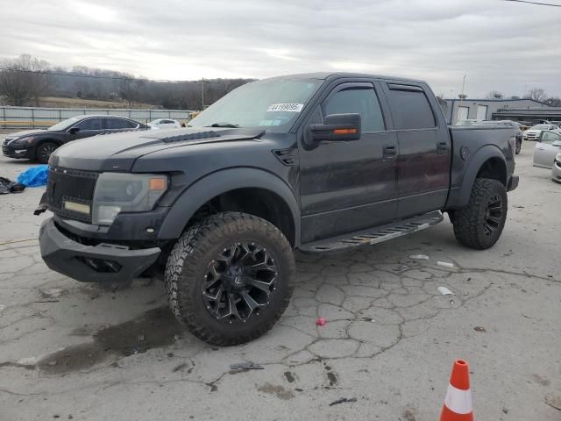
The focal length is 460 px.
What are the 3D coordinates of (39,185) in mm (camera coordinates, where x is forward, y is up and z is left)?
(9414, 512, 4927)

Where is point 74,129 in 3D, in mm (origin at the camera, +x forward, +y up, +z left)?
(13156, 2320, 5908)

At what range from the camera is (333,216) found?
384cm

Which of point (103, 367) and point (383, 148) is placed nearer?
point (103, 367)

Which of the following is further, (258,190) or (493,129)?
(493,129)

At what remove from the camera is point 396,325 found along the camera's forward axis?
3527 mm

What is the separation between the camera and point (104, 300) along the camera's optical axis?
12.7 feet

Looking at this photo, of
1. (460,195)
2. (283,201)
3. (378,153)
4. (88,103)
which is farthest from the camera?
(88,103)

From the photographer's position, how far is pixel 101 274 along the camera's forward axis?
2887mm

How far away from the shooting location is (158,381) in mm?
2740

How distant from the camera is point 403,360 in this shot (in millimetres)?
3021

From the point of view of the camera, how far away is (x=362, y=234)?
412cm

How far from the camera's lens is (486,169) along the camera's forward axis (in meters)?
5.70

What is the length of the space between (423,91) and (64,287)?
4055 mm

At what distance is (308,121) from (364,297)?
5.33 ft

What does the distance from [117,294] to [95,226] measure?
1.29 metres

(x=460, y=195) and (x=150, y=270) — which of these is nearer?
(x=150, y=270)

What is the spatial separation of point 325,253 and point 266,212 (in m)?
0.57

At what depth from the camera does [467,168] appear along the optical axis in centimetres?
511

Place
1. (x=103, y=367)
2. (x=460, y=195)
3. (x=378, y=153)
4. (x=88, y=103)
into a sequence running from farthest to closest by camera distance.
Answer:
1. (x=88, y=103)
2. (x=460, y=195)
3. (x=378, y=153)
4. (x=103, y=367)

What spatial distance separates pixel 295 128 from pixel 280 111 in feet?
0.96

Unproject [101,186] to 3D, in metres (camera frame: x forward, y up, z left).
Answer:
(2.86, 0.15, 1.12)

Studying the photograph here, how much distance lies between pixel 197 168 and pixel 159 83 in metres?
42.5
